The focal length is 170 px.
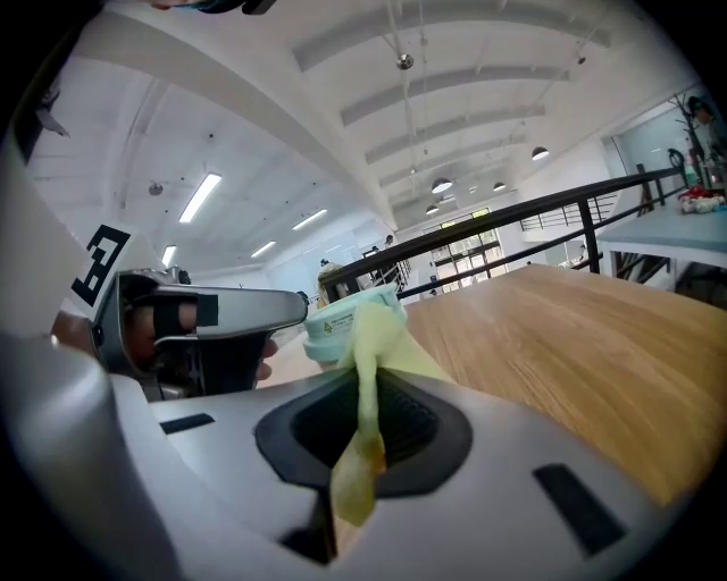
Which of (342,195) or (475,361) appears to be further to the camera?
(342,195)

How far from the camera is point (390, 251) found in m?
0.815

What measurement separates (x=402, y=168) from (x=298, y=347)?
19.010 ft

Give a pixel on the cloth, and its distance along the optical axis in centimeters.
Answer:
[369, 339], 10.4 centimeters

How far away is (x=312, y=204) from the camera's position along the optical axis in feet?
16.160

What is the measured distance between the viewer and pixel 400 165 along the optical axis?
4475 millimetres

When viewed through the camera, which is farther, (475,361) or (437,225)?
(437,225)

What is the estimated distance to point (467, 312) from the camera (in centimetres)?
43.7

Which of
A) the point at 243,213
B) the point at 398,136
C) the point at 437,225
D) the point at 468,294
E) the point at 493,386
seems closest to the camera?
the point at 493,386

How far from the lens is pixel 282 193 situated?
4.011m

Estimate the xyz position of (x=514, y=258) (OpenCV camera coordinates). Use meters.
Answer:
(0.717, -0.128, 0.694)

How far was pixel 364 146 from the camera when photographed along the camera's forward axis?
3.470 meters

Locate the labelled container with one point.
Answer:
(334,328)

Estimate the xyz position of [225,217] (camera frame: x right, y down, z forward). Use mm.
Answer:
(-3869, -1800, 3630)

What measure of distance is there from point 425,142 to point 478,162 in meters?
2.803

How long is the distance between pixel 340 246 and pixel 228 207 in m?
3.468

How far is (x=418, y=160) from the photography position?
437.9 centimetres

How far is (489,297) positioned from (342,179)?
2195 mm

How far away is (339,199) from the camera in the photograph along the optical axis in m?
4.967
